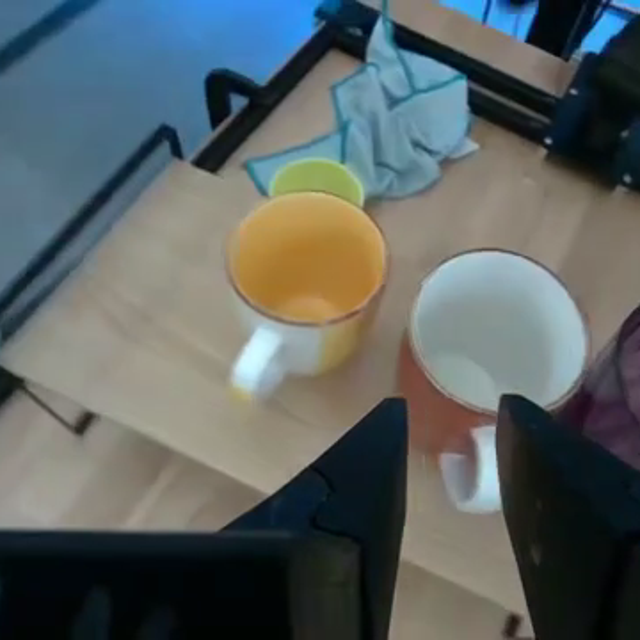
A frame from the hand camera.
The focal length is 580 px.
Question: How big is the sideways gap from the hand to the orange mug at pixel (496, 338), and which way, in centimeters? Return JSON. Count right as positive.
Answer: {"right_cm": 3.9}

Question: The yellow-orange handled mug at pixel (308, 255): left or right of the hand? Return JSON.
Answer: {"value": "left"}

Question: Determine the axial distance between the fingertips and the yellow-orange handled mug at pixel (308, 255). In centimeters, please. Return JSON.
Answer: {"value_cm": 24.4}

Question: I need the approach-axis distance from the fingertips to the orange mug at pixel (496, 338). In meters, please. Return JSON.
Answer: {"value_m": 0.186}

